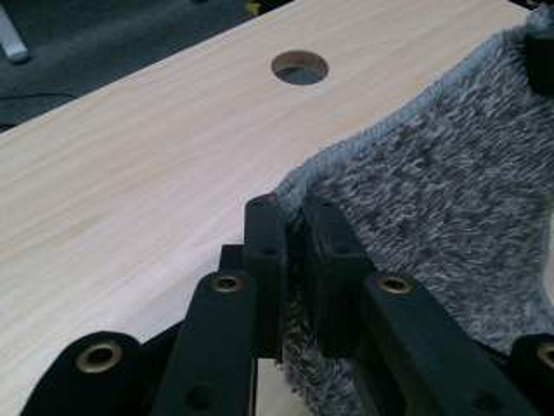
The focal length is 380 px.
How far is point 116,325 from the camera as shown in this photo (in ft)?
0.649

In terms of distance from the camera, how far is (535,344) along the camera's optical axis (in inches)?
2.39

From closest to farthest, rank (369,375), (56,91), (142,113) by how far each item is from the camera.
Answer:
(369,375), (142,113), (56,91)

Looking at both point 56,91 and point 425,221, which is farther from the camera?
point 56,91

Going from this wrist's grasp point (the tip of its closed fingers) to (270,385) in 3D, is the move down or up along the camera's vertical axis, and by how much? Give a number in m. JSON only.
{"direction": "down", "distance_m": 0.081}

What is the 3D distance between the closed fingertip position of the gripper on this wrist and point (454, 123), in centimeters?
6.0

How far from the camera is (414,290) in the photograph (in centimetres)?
6.9

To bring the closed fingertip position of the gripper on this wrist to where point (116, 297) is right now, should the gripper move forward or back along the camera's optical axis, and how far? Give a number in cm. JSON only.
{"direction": "forward", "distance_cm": 9.2}

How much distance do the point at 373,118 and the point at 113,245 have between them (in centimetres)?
21.0

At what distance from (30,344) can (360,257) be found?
19.6 centimetres

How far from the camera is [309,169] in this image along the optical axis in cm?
9.9

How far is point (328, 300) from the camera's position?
0.250 ft

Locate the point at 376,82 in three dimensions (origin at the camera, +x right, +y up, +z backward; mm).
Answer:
(84, 106, -322)

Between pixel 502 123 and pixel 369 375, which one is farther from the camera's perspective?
pixel 502 123

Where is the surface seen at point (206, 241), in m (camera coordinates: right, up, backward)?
(-0.043, -0.021, -0.229)

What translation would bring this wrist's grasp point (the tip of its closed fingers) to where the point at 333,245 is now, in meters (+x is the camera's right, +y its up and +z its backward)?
(0.008, 0.000, 0.035)

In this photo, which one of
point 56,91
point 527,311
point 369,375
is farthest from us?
point 56,91

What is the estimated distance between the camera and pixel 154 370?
65 mm

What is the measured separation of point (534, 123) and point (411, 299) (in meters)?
0.102

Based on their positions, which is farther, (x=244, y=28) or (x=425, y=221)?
(x=244, y=28)

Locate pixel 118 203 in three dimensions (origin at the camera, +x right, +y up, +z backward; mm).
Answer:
(-104, 3, -241)

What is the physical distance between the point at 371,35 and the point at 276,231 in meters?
0.335

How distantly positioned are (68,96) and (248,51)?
3.663 ft

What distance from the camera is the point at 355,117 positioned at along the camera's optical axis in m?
0.297

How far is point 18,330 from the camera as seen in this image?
0.193 meters

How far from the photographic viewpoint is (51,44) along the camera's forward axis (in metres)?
1.360

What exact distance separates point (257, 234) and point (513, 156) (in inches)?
3.98
